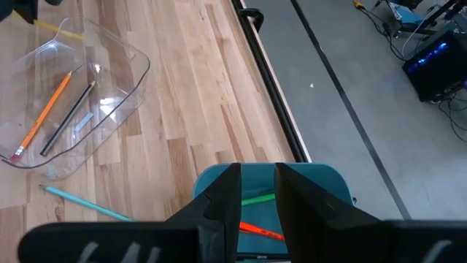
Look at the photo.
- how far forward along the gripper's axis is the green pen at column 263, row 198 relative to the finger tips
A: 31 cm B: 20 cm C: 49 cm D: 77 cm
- A
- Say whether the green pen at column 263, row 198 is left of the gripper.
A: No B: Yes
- A
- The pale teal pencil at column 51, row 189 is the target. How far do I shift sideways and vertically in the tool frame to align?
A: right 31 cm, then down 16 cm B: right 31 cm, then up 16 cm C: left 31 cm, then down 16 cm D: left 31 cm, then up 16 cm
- C
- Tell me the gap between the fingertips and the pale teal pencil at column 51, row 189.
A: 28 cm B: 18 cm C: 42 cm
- C
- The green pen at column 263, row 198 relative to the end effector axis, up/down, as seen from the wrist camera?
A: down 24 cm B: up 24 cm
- A
